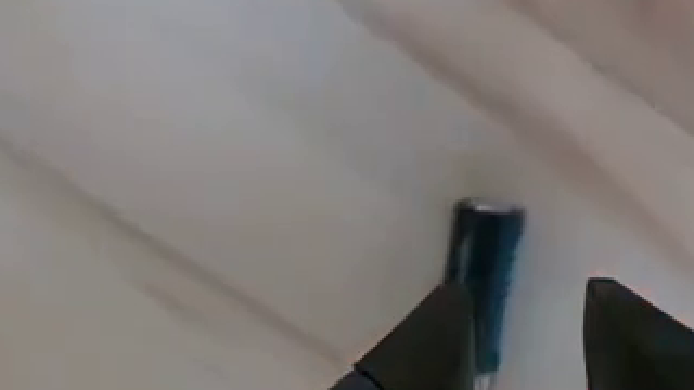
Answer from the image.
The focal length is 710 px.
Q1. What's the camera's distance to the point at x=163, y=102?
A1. 14.5 centimetres

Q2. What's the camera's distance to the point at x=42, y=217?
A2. 15.3 centimetres

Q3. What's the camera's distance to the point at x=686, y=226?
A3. 13.5 centimetres

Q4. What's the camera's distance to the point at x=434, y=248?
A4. 14.3 centimetres

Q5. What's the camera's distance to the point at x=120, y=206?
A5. 15.0 centimetres

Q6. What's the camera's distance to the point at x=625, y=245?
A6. 13.7 centimetres

